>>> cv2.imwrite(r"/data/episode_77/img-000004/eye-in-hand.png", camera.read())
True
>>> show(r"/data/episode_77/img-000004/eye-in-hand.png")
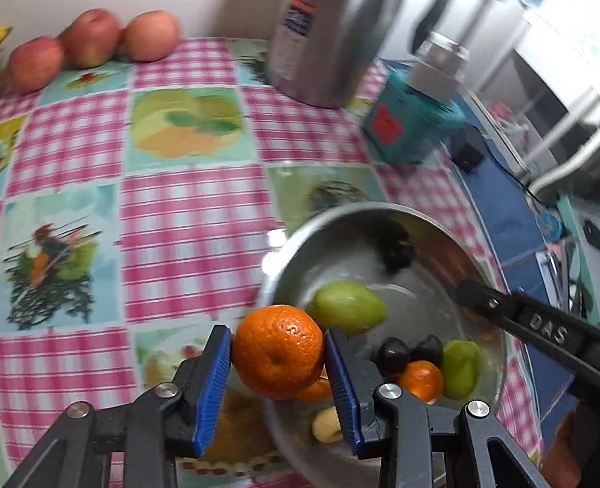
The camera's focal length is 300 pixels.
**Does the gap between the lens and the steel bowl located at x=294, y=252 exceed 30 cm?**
no

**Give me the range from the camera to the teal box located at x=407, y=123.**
About 27.0 cm from the camera.

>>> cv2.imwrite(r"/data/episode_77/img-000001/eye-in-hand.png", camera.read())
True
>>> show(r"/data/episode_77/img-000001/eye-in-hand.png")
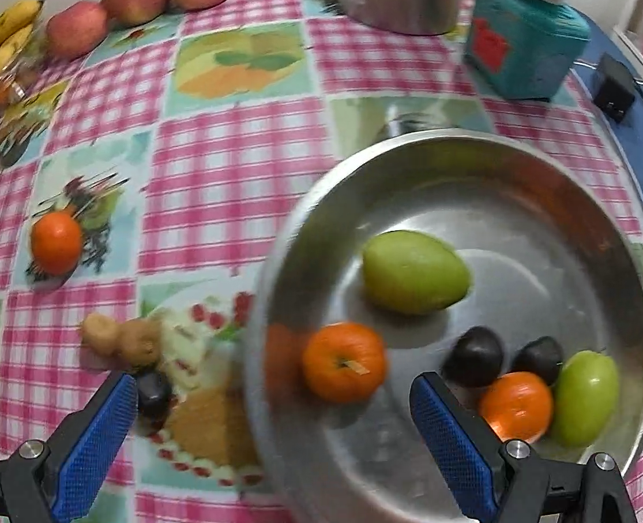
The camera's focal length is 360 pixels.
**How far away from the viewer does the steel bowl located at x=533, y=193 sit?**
Its depth is about 18.5 cm.

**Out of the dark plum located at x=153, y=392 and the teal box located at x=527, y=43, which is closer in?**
The dark plum, I think.

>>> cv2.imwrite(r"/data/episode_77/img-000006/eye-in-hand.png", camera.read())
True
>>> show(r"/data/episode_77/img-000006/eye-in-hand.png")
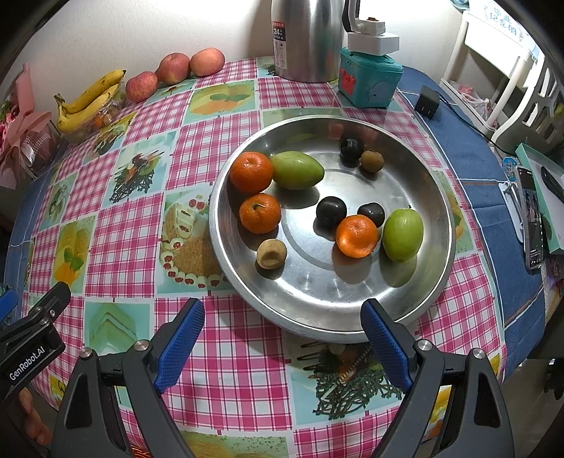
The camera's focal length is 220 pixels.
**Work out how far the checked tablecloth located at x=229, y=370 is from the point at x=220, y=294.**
Best guess: 6.8 cm.

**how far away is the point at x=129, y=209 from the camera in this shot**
Maybe 22.2 cm.

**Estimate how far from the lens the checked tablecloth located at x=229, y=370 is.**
Approximately 15.3 cm.

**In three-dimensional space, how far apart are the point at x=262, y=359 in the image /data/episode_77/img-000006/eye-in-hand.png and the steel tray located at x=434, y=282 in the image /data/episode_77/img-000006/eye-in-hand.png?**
15.6 cm

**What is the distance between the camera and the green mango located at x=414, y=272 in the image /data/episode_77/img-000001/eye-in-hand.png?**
The depth is 14.8 cm.

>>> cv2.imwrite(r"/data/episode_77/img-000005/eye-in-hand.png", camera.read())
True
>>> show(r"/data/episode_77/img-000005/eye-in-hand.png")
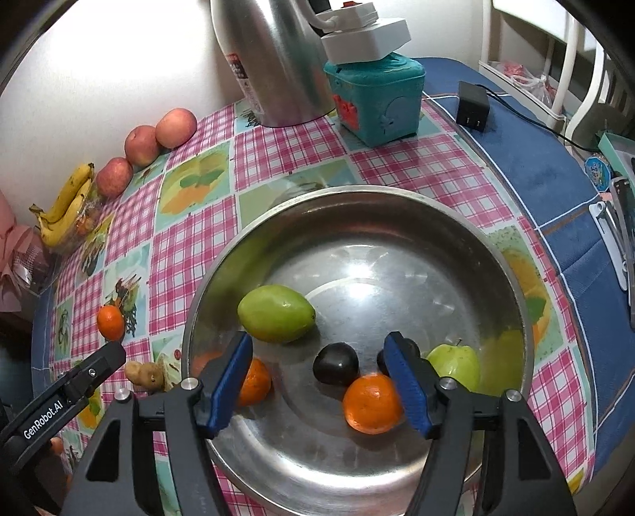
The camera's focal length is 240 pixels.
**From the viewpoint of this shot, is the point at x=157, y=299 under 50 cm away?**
yes

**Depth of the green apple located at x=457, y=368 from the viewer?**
It's 10.6 cm away.

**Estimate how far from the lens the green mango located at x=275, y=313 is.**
I'd estimate 14.1 cm.

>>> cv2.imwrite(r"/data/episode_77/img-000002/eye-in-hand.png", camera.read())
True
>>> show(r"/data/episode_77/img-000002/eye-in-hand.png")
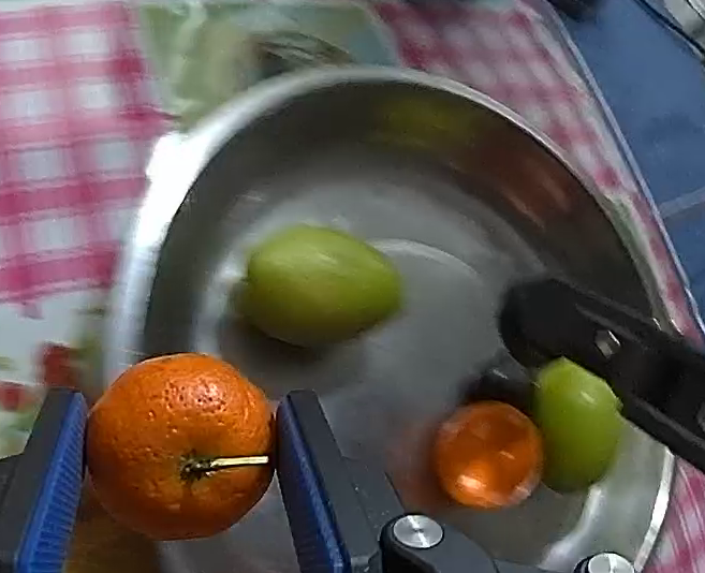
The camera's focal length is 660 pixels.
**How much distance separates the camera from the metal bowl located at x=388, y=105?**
Estimated at 25.1 cm.

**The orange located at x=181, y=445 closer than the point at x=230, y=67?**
yes

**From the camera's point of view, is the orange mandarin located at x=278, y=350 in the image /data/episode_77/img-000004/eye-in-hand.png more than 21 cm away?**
no

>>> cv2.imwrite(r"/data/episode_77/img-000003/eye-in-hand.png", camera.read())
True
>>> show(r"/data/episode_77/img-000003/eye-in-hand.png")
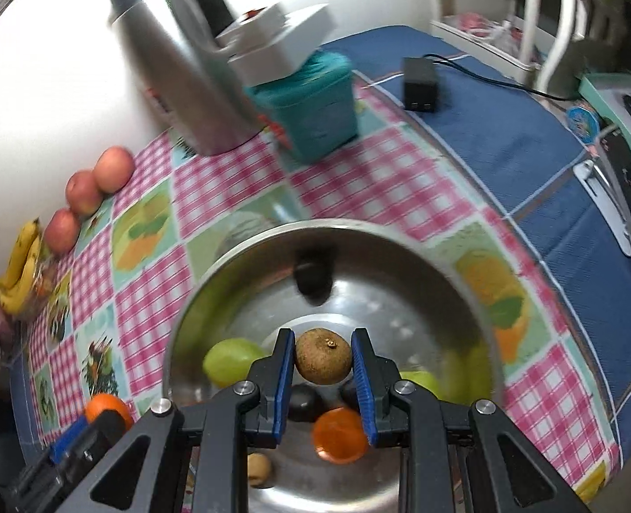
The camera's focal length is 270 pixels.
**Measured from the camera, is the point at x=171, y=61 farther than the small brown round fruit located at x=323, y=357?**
yes

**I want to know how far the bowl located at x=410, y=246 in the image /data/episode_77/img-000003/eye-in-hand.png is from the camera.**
Looks like 16.2 cm.

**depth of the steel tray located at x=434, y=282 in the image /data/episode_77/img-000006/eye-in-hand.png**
That's 14.7 cm.

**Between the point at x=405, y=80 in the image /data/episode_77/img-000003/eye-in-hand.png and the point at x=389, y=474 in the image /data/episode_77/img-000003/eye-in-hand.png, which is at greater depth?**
The point at x=405, y=80 in the image /data/episode_77/img-000003/eye-in-hand.png is further away.

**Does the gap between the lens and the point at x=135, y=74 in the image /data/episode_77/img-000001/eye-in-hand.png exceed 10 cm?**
yes

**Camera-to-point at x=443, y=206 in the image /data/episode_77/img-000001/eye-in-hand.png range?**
I'd say 19.6 cm.

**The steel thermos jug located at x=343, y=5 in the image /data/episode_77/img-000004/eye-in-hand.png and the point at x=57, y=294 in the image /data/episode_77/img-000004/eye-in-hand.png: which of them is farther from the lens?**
That's the steel thermos jug located at x=343, y=5 in the image /data/episode_77/img-000004/eye-in-hand.png.

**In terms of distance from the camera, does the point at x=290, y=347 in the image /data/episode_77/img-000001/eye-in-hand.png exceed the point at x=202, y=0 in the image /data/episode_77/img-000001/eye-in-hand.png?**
no

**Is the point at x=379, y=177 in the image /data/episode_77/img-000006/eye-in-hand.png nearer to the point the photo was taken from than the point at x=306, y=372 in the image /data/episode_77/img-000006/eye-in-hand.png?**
no

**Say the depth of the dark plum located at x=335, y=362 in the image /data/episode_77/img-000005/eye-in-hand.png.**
I'd say 13.5 cm.

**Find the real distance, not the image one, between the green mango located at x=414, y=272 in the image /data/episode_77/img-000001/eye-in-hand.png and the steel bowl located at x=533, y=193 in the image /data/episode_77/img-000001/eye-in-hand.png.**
Around 10.7 cm, point to point.

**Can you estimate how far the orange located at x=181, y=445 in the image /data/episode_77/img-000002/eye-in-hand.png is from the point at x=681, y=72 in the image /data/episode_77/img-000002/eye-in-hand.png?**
Estimated: 48.1 cm.

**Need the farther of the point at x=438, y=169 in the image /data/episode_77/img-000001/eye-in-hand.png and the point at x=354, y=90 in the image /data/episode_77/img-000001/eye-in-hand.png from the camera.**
The point at x=354, y=90 in the image /data/episode_77/img-000001/eye-in-hand.png sits farther back.

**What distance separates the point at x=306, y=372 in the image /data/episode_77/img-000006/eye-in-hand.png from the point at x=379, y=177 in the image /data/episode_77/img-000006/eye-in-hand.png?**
Best guess: 21.2 cm.

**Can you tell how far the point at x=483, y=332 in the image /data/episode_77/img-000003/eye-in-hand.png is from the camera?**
13.1 cm or so.

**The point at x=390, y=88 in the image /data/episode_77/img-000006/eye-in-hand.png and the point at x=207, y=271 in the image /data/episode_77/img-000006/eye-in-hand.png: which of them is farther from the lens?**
I'd go with the point at x=390, y=88 in the image /data/episode_77/img-000006/eye-in-hand.png.

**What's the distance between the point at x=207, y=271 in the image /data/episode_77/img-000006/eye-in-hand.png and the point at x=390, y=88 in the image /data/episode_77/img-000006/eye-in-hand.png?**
I get 34.5 cm.

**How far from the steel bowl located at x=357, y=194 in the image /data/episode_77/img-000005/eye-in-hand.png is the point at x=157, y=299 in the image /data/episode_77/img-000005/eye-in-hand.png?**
The distance is about 21.6 cm.

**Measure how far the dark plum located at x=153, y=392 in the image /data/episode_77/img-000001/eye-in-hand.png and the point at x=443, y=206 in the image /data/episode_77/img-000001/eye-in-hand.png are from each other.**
It comes to 18.3 cm.

